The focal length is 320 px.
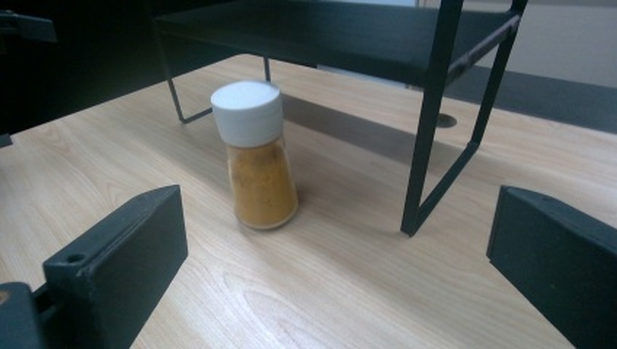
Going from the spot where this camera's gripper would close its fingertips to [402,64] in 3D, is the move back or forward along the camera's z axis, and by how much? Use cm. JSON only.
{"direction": "forward", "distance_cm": 15.0}

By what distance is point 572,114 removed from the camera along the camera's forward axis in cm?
133.9

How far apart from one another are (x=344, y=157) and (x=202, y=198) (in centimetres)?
21.6

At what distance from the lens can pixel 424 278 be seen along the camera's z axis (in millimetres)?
308

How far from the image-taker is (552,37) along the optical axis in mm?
1336

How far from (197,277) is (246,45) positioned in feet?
0.90

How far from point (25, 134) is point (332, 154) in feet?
2.07

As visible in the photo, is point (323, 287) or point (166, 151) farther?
point (166, 151)

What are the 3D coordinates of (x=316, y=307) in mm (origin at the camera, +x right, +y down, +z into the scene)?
(8, 123, 291)

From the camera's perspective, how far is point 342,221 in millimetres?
379

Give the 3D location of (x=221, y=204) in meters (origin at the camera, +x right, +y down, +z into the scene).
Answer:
(-0.114, 0.040, 0.421)

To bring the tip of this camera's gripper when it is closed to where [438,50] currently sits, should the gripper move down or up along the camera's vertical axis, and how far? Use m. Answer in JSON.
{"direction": "up", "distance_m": 0.100}

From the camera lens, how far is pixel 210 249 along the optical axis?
357 millimetres

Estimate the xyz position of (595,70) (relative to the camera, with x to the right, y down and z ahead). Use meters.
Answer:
(1.181, -0.426, 1.291)

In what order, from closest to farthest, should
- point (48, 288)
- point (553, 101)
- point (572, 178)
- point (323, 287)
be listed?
point (48, 288)
point (323, 287)
point (572, 178)
point (553, 101)

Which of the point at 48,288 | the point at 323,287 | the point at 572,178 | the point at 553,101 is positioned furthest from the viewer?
the point at 553,101

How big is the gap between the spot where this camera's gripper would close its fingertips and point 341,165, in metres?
0.37

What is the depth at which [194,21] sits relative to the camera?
1.612ft

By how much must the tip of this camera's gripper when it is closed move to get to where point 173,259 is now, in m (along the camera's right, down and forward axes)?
(-0.046, 0.017, -0.025)

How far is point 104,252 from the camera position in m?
0.06

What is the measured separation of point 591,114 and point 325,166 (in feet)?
4.86

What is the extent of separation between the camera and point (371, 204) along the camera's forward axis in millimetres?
399

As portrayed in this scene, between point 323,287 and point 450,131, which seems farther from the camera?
point 450,131

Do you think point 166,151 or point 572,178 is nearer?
point 572,178

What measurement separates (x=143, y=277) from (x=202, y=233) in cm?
32.2

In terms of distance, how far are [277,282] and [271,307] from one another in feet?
0.09

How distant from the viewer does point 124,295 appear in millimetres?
67
